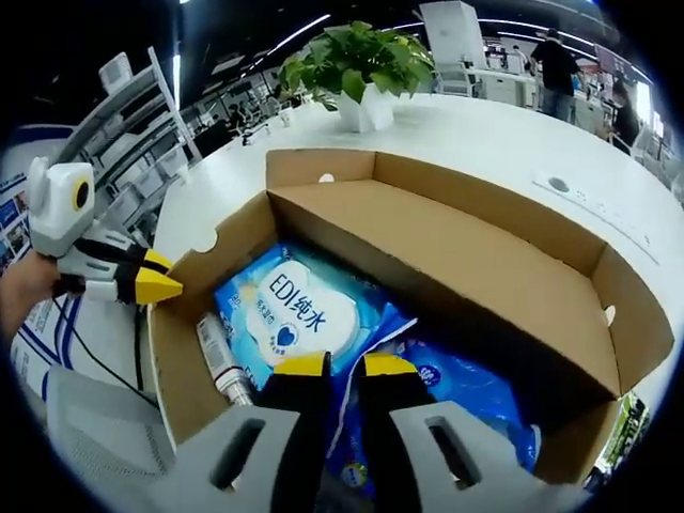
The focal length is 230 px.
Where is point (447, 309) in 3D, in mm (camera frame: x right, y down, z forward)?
(48, 26, 93)

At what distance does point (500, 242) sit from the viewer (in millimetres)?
145

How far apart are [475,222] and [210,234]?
42.5 cm

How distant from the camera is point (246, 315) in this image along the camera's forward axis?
177 millimetres

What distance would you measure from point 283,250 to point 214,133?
107.88 inches

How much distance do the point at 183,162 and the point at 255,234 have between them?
217.9 cm

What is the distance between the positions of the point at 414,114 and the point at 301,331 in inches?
25.87

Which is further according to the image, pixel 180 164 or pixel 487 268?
pixel 180 164

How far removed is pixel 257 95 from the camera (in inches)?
194.82

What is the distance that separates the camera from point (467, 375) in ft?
0.274

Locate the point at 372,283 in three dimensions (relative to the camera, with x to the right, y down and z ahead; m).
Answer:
(0.018, 0.019, 0.138)

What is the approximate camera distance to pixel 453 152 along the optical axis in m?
0.339

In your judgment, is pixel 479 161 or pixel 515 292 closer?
pixel 515 292

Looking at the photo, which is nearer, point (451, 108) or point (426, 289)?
point (426, 289)

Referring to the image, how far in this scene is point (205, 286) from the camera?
19.1 cm

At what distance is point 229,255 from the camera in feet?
0.648

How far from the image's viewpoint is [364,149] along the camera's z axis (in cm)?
43.4

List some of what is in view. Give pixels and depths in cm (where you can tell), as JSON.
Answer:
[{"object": "wipes pack", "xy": [289, 310], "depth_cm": 15.9}, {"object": "shiny green packet", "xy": [625, 426]}]
